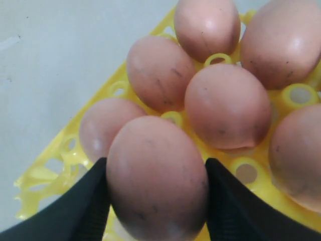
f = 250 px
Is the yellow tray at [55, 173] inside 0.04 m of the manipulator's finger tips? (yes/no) no
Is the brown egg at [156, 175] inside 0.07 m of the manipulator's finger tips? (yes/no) yes
